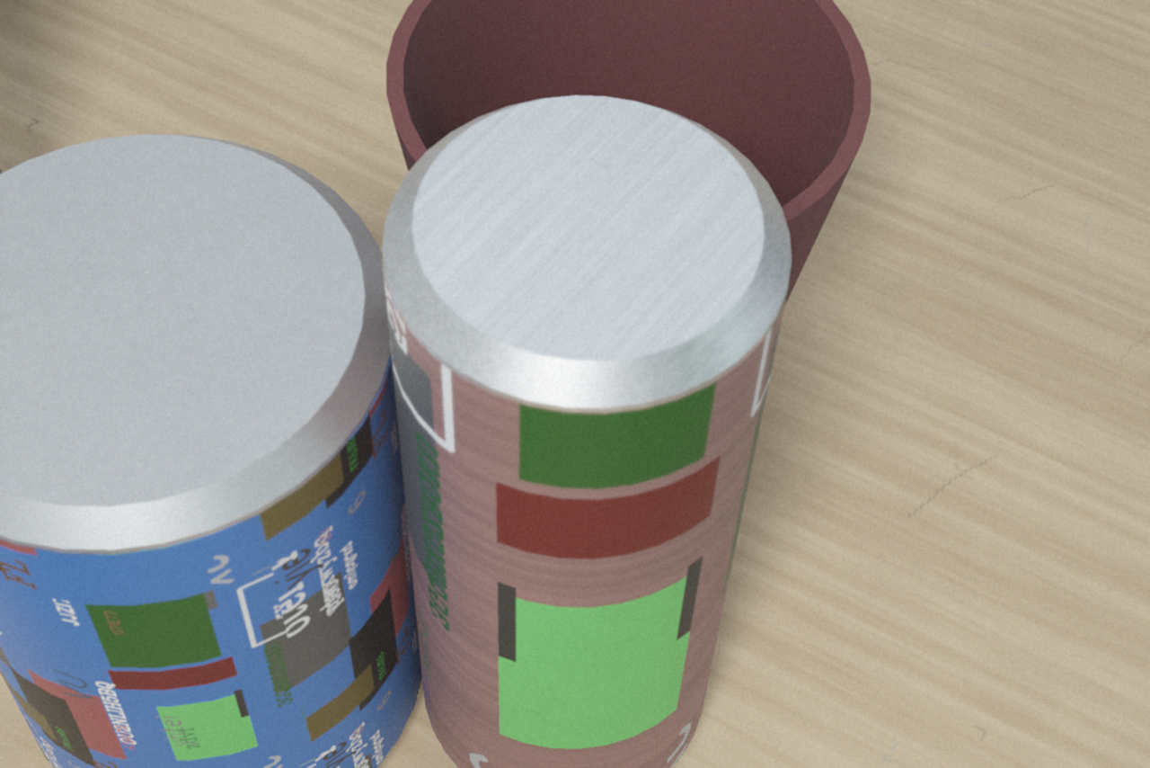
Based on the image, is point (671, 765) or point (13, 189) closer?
point (13, 189)

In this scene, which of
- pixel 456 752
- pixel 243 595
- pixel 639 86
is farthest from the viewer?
pixel 639 86

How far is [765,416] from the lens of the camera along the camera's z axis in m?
0.367

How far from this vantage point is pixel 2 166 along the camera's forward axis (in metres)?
0.403

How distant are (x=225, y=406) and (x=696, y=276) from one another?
0.217ft

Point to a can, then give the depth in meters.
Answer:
[578, 420], 0.210 meters

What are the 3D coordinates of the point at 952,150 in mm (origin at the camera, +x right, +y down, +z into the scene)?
(91, -56, 415)

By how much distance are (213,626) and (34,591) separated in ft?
0.082

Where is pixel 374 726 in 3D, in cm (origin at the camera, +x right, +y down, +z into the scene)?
(-3.5, 6.0, 30.0)

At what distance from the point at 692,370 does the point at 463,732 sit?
0.371ft

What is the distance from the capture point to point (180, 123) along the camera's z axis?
41.3cm

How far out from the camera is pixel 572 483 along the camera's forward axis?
0.222 m

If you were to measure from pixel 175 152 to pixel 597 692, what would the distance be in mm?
105

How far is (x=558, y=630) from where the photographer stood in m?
0.254

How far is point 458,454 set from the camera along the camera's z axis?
226mm

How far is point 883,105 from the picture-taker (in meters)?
0.423

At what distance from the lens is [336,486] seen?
0.238 metres

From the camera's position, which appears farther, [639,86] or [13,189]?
[639,86]
